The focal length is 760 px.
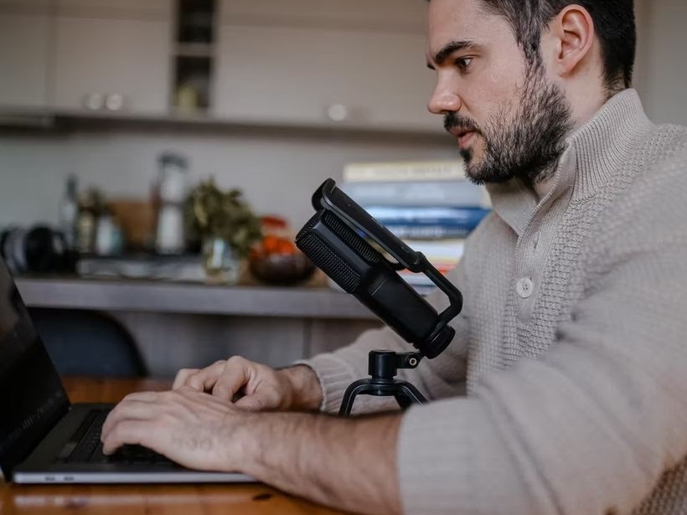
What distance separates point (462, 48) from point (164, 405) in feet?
2.18

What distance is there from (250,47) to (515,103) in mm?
2368

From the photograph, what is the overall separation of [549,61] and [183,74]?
2596mm

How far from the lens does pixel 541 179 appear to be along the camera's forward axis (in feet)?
3.71

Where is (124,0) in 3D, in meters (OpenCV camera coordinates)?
(-0.93, -1.09, 3.21)

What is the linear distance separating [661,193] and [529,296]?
24cm

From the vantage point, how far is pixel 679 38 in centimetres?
307

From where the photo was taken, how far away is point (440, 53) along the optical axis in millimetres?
1121

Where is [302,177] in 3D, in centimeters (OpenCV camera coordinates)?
(-19, -37, 354)

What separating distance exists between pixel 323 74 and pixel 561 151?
7.65ft

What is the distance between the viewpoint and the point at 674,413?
63 cm

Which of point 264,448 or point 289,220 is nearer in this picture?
point 264,448

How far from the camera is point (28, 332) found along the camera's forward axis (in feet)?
3.04

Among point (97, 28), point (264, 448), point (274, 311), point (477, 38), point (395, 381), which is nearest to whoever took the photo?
point (264, 448)

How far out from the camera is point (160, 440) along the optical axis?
709 millimetres

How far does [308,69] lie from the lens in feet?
10.8

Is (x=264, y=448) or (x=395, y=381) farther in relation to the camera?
(x=395, y=381)

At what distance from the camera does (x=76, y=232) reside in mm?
3255

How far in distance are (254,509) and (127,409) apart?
7.2 inches

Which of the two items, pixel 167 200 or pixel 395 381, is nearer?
pixel 395 381

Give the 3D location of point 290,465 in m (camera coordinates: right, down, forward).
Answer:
(-0.05, 0.19, 0.68)

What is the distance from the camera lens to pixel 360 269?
87 cm

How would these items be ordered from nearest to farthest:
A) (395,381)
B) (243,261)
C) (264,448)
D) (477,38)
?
(264,448) → (395,381) → (477,38) → (243,261)
